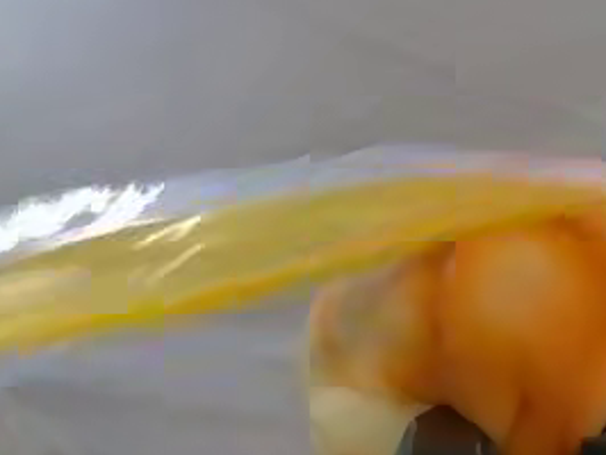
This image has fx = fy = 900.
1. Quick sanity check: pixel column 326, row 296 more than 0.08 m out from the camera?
Yes
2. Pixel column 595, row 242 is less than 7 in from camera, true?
Yes
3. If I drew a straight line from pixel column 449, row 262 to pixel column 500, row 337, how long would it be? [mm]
11 mm
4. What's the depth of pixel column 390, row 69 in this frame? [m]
0.331 m
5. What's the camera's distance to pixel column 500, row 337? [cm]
7.8 cm
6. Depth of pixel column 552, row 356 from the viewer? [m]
0.077 m
